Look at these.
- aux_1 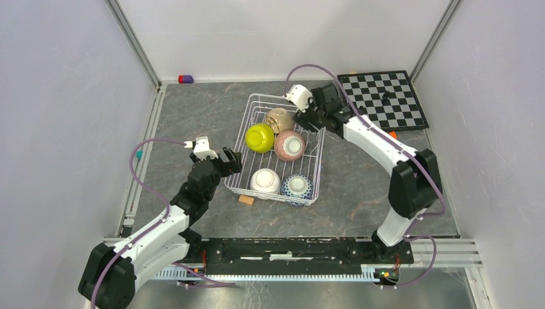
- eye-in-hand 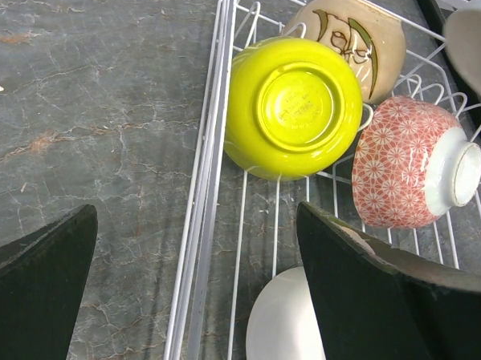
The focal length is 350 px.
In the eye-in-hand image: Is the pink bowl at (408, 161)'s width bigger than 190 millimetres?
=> No
